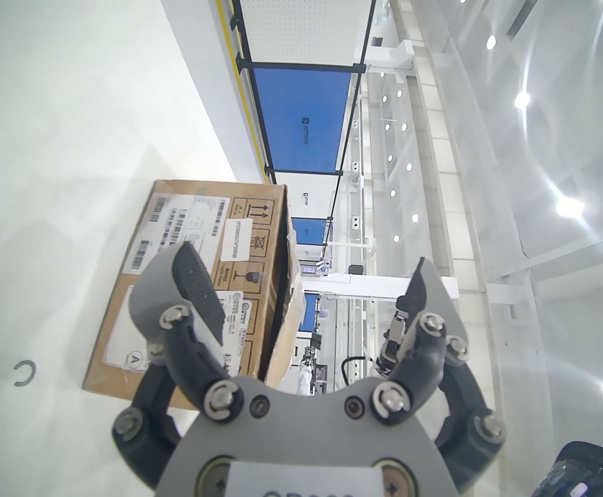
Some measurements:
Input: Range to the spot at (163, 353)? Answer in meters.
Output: ~0.07 metres
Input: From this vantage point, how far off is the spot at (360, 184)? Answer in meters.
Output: ~6.60 metres
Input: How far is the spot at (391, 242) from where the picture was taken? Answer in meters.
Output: ~6.43 metres
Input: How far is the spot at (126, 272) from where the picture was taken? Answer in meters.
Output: ~0.23 metres
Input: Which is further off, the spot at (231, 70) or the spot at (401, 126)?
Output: the spot at (401, 126)
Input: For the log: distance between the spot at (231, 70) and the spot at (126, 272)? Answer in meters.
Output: ~2.25 metres
